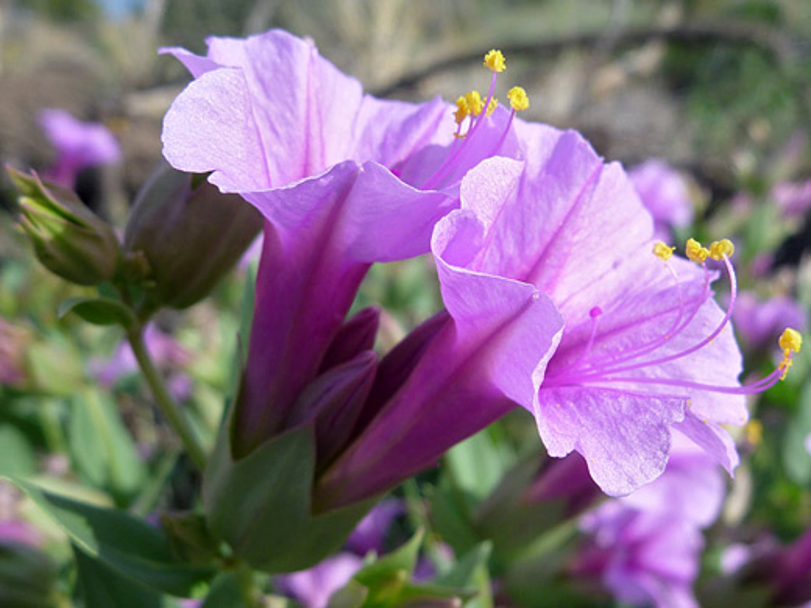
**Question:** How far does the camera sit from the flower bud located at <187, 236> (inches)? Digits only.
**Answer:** 4.5

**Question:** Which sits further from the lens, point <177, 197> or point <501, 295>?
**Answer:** point <177, 197>

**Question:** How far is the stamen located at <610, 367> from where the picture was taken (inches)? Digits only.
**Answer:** 4.1

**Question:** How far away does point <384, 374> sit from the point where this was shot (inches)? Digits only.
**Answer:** 4.3

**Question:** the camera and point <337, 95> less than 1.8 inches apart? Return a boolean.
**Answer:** false

